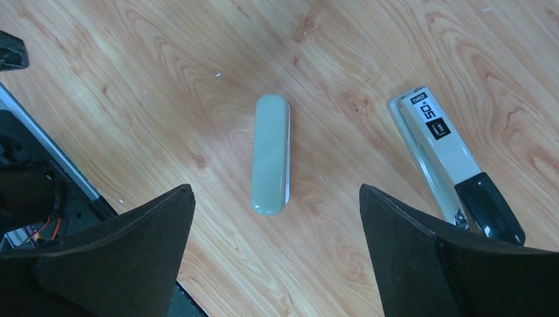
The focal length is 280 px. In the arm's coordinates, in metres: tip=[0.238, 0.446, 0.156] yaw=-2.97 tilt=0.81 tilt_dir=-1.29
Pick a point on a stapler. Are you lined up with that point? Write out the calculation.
Stapler: pixel (470, 201)
Where the gripper would land if lowered straight down: (282, 171)
Offset right in the picture ~ 0.145 m
Offset up in the picture ~ -0.022 m
Picture right, in the arm's axes = (cos(yaw), sin(yaw)) = (cos(-2.97), sin(-2.97)) = (-0.985, -0.171)
Picture up, in the arm's axes = (-sin(yaw), cos(yaw)) = (0.171, -0.985)
Move = offset right * picture right + offset up * picture up = 0.145 * (-0.985, -0.171) + (-0.022) * (0.171, -0.985) = (-0.147, -0.003) m
New position = tip + move = (0.238, 0.446) + (-0.147, -0.003) = (0.091, 0.443) m
Distance to move = sqrt((-0.147)**2 + (-0.003)**2) = 0.147 m
Lined up (within 0.02 m)? 0.147 >= 0.02, so no
